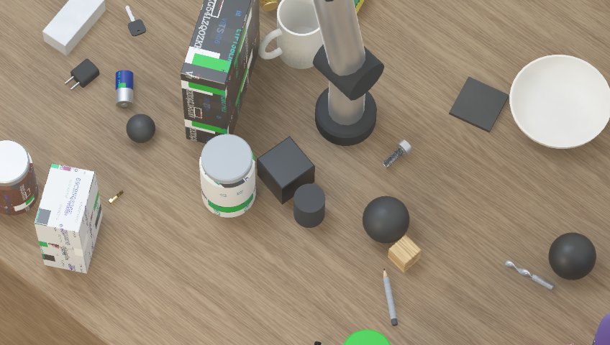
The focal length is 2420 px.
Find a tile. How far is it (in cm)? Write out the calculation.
Pixel: (478, 104)
Endpoints: (458, 95), (498, 113)
Span in pixels = √((498 - 458)² + (113 - 95)²) = 44 px
True span ≈ 6.4 cm
Depth = focal length × true span / span in pixels = 2420 × 6.4 / 44 = 352.0 cm
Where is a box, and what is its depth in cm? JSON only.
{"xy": [219, 67], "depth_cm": 329.2}
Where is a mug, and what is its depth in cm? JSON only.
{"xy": [294, 34], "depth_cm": 343.5}
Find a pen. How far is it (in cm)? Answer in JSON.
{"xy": [390, 299], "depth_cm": 337.8}
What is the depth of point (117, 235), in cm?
342.3
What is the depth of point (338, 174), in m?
3.464
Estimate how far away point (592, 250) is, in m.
3.360
